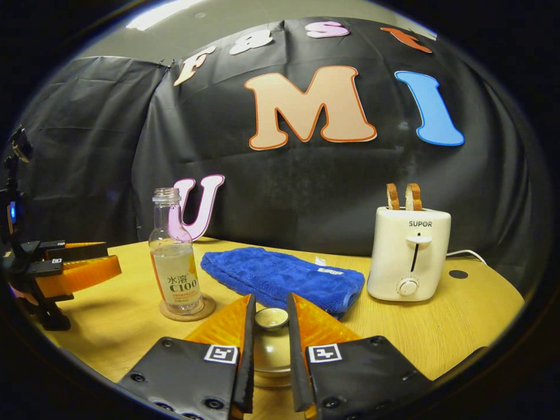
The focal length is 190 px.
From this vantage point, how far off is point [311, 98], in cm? Around 48.5 centimetres.
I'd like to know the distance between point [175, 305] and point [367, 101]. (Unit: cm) My estimate is 70.7 centimetres.
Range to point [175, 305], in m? I'd say 0.210 metres.
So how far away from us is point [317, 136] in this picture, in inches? Around 20.1 inches.
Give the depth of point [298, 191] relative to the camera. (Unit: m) Approximately 0.578 metres.
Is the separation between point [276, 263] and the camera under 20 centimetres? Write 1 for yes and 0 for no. 0
